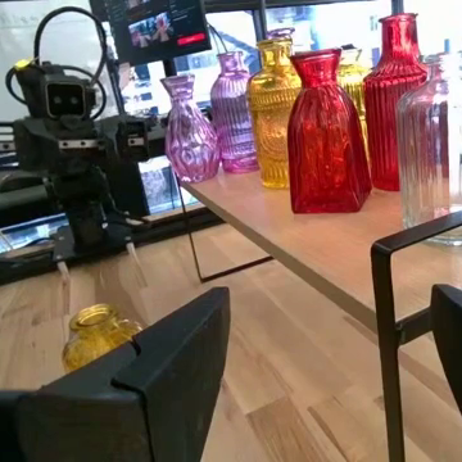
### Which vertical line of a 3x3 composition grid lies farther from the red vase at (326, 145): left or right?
Left.

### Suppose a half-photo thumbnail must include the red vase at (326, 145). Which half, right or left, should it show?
Right.

